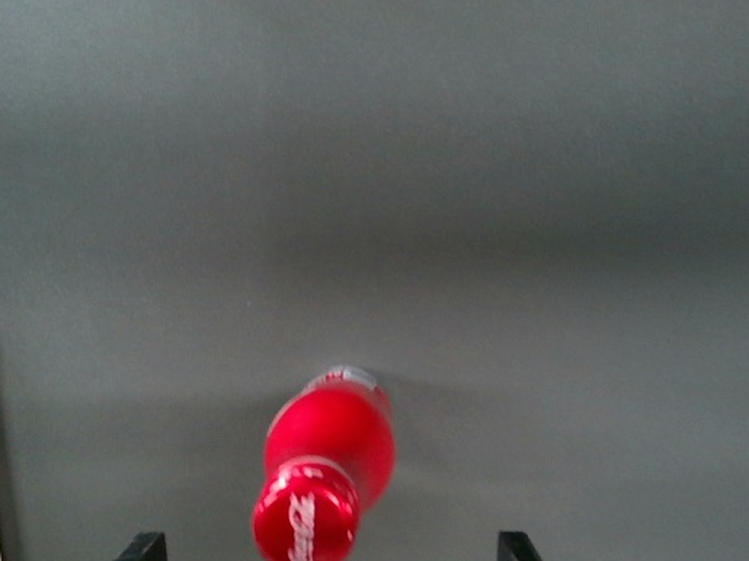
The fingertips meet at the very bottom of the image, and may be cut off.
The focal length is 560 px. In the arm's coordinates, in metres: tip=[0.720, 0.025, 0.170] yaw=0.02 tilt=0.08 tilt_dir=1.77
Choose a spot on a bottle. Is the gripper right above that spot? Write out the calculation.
Bottle: pixel (330, 436)
Going straight down, the gripper lands at: (326, 542)
Offset right in the picture ≈ -0.001 m
Offset up in the picture ≈ 0.023 m
Picture right, in the arm's axes = (cos(yaw), sin(yaw)) = (cos(0.02), sin(0.02)) = (1.000, 0.020)
Picture up, in the arm's axes = (-sin(yaw), cos(yaw)) = (-0.020, 1.000)
Move = offset right × picture right + offset up × picture up = -0.001 × (1.000, 0.020) + 0.023 × (-0.020, 1.000) = (-0.001, 0.023) m
New position = tip + move = (0.720, 0.025) + (-0.001, 0.023) = (0.719, 0.048) m
Length of the move = √((-0.001)² + 0.023²) = 0.023 m
Lined up (within 0.02 m)? 0.023 ≥ 0.02, so no
